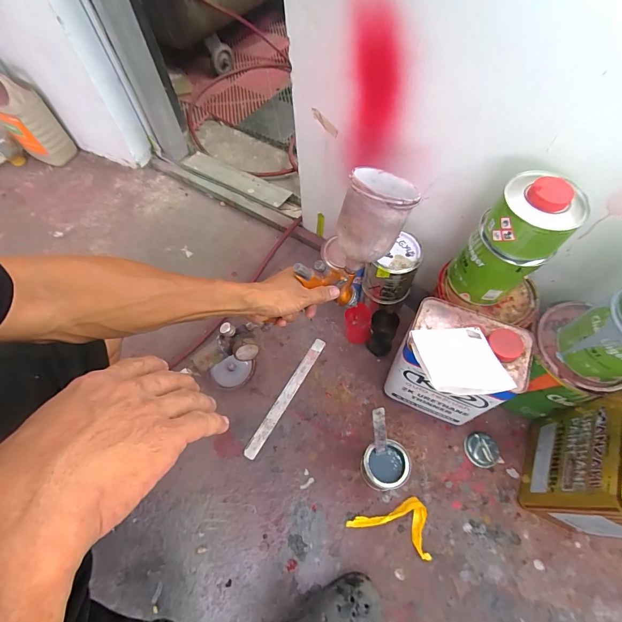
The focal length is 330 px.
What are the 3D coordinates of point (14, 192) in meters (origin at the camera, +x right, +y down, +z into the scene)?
(-0.958, -0.382, 1.081)

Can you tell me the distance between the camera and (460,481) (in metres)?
0.62

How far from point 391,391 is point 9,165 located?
57.37 inches

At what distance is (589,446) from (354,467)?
0.37 m

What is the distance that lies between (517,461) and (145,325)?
27.46 inches

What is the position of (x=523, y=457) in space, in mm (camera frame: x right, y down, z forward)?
(411, 283, 646)

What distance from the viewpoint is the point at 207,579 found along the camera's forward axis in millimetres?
559

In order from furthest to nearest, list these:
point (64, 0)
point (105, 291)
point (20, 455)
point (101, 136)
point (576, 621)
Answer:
point (101, 136), point (64, 0), point (576, 621), point (105, 291), point (20, 455)

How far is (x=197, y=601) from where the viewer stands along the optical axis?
0.54 meters

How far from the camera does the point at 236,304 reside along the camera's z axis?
17.55 inches

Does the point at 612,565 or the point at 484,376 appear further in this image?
the point at 612,565

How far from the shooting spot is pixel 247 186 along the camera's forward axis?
38.73 inches

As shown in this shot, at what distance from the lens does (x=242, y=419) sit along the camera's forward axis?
0.69 metres

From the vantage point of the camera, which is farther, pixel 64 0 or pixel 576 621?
pixel 64 0

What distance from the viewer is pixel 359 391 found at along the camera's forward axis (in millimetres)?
716

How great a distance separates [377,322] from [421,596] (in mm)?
461

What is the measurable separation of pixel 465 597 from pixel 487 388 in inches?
14.68

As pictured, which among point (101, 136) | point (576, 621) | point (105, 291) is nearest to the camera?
point (105, 291)

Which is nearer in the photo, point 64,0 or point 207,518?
point 207,518

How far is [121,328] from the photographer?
362mm

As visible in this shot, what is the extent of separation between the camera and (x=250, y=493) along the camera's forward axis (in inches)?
24.64

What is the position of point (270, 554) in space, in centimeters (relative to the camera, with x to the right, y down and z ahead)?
(-7.1, 41.9, 57.6)

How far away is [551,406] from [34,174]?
5.273 feet
